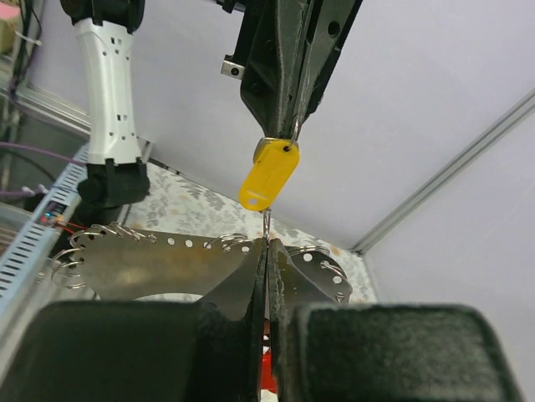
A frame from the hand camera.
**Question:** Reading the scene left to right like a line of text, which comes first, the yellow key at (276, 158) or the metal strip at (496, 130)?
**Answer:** the yellow key

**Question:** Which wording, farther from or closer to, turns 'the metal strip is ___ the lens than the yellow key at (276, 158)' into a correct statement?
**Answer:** farther from

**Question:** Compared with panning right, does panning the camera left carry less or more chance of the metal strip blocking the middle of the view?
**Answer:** less

